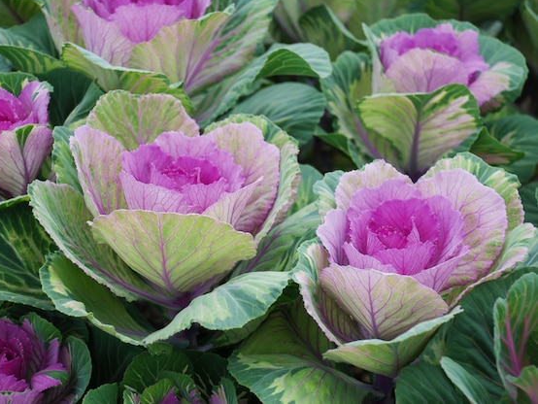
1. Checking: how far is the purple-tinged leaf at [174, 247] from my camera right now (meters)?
Its depth is about 1.003 m.
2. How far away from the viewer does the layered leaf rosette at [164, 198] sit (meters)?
The depth is 1.002 m.
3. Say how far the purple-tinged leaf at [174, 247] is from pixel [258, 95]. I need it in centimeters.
That's roughly 45.6 cm.
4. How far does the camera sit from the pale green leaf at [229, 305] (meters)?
Estimated at 0.991 m.
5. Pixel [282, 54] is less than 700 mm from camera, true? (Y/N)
N.
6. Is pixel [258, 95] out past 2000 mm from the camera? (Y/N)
N.
